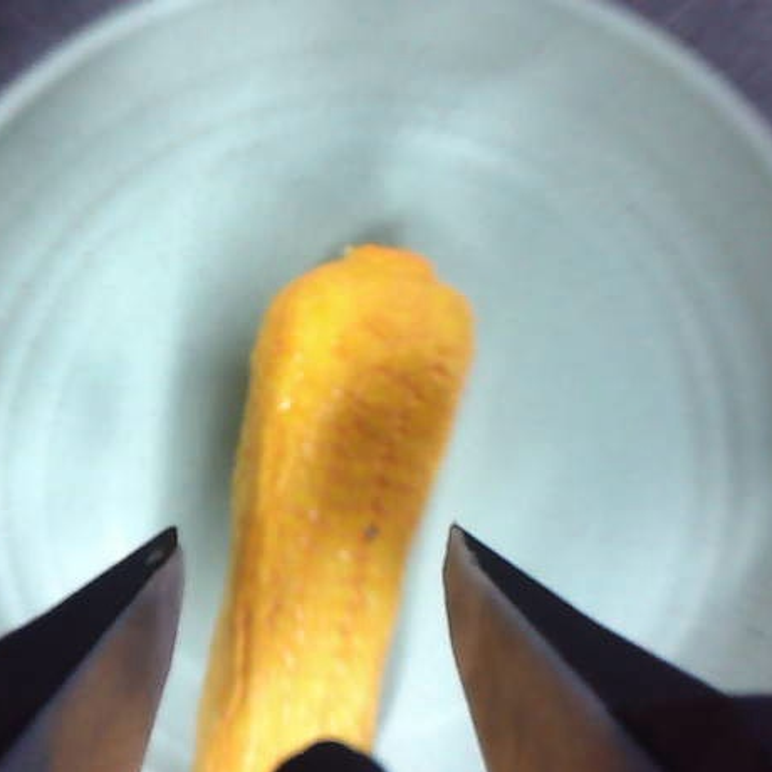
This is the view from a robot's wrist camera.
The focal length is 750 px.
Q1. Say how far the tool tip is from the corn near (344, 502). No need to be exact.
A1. approx. 1 cm

